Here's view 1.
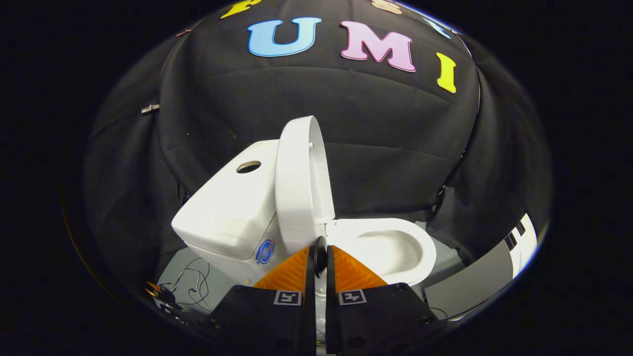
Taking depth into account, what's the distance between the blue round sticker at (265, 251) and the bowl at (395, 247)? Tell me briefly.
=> About 0.565 metres, straight-line.
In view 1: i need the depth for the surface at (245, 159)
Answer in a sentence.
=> Its depth is about 0.300 metres.
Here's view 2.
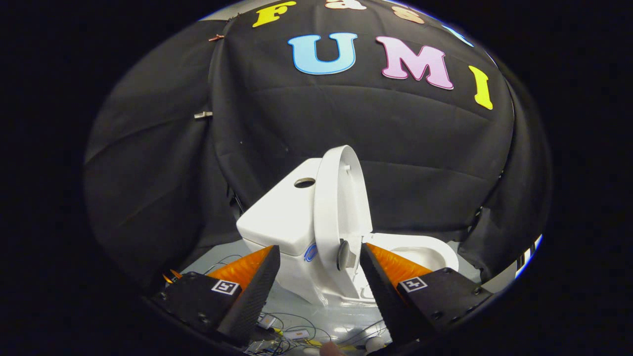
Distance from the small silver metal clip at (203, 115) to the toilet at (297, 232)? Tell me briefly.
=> Around 0.873 metres.
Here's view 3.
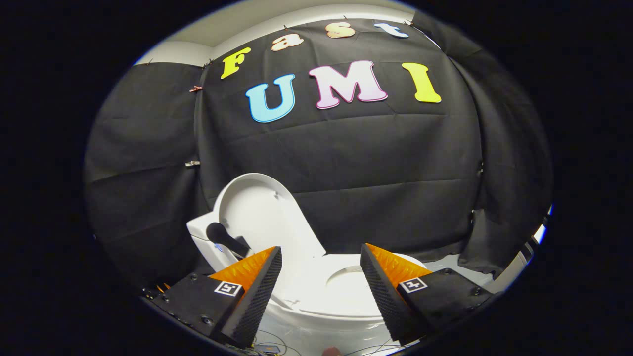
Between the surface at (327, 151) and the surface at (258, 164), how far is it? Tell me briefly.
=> Looks like 0.399 metres.
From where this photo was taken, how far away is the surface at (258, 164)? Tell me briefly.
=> Estimated at 0.859 metres.
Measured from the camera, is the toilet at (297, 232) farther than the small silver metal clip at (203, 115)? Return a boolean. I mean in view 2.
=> false
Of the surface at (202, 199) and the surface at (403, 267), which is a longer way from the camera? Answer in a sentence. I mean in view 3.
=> The surface at (202, 199) is deeper.
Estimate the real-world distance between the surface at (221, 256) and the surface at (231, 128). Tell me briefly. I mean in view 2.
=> roughly 0.929 metres
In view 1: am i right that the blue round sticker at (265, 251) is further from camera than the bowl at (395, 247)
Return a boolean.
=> false
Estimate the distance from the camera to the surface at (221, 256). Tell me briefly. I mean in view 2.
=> Estimated at 0.840 metres.
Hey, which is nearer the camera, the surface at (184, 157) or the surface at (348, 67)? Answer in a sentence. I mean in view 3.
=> The nearer one is the surface at (348, 67).
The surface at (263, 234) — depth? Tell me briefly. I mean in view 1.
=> About 0.175 metres from the camera.
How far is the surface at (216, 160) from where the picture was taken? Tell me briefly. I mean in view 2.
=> Somewhere near 0.796 metres.
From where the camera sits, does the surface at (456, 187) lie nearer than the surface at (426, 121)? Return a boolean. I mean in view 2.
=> false
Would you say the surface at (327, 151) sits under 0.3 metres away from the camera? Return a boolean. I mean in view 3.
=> false
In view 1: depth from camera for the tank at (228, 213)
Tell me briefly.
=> Looks like 0.161 metres.
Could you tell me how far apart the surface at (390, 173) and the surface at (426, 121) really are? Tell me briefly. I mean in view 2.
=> About 0.341 metres apart.
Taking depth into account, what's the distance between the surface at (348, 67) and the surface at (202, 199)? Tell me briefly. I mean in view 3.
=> approx 1.308 metres
